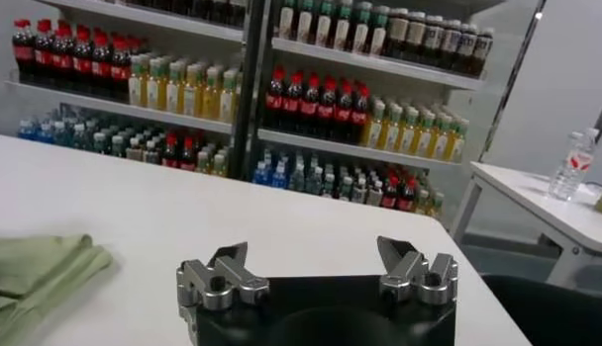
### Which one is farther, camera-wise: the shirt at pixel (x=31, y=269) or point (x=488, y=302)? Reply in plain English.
My answer is point (x=488, y=302).

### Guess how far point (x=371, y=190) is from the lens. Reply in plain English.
Somewhere near 1.43 m.

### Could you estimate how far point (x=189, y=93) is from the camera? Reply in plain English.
Its depth is about 1.33 m.

